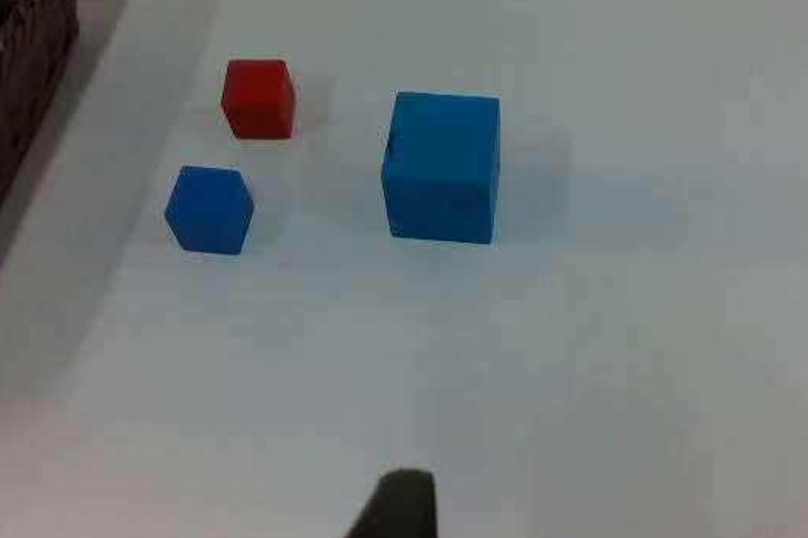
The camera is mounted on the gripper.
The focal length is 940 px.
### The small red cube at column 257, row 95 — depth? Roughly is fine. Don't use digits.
four hundred seventy-seven millimetres

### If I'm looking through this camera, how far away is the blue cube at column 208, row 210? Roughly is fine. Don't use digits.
four hundred thirty-four millimetres

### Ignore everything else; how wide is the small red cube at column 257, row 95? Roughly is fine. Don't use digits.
thirty-seven millimetres

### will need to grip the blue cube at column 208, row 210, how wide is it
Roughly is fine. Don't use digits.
thirty-eight millimetres

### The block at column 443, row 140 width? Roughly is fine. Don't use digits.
fifty-two millimetres

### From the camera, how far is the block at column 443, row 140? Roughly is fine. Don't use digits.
four hundred twenty-four millimetres

